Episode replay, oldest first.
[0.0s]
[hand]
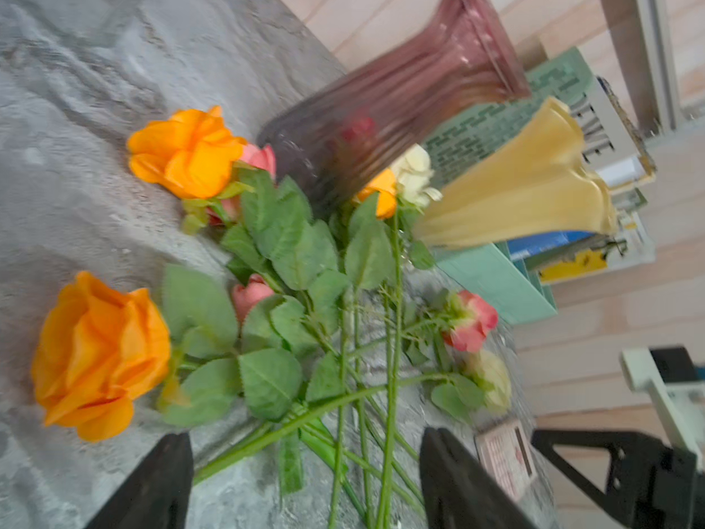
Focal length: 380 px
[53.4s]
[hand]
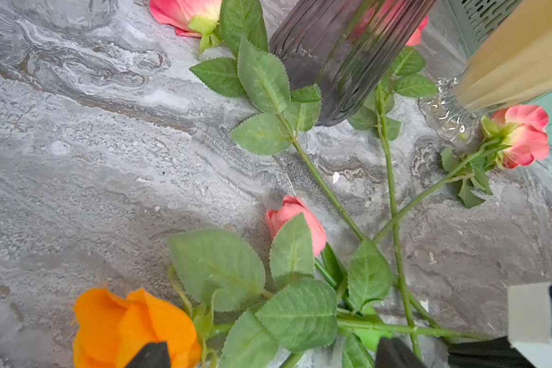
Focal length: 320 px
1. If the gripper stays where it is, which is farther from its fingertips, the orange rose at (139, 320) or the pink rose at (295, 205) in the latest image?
The pink rose.
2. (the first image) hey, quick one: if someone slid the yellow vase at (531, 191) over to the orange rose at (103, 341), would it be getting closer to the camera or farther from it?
Closer.
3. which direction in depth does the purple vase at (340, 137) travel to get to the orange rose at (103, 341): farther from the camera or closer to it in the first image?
Closer.
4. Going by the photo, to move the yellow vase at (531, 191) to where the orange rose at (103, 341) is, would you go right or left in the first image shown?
Left.
